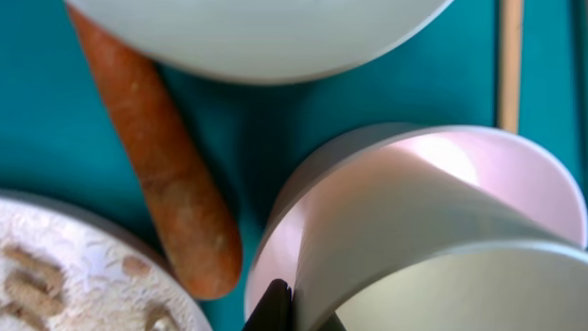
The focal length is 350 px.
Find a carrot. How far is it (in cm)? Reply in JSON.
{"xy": [194, 220], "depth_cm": 12.2}
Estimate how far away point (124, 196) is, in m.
0.14
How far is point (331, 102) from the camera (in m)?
0.14
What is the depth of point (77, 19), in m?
0.10
